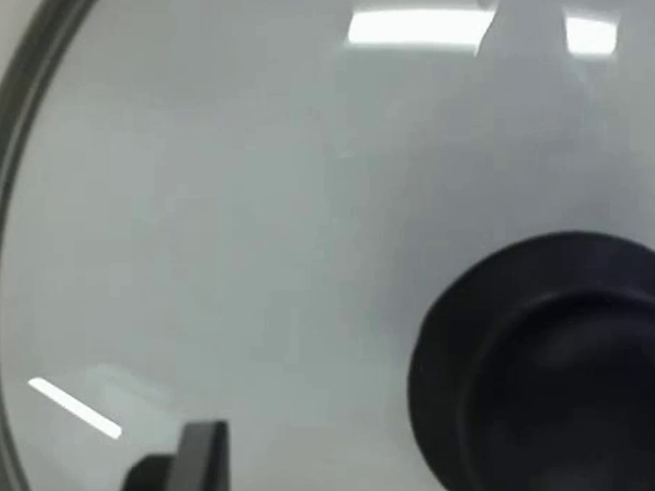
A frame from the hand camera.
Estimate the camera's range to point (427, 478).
23.7 centimeters.

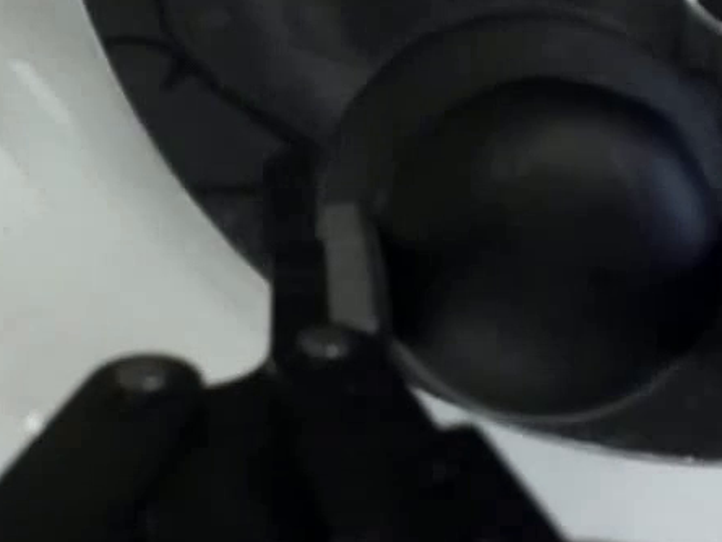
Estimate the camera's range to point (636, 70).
17.1 centimeters.

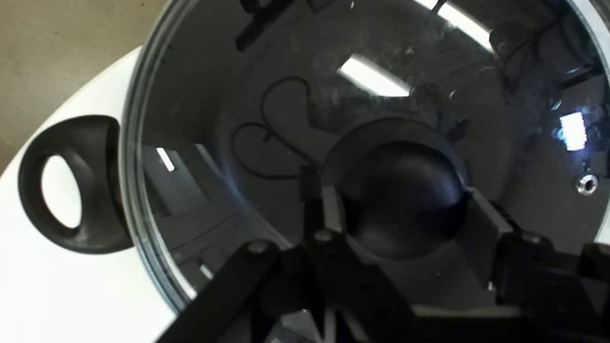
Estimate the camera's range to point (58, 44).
107.5 centimeters.

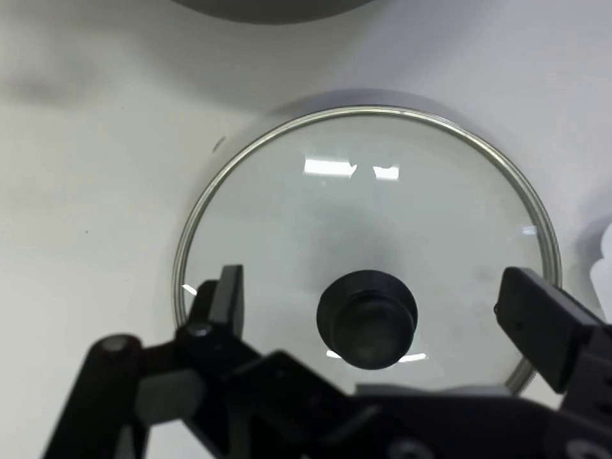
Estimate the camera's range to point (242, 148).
30.2 centimeters.

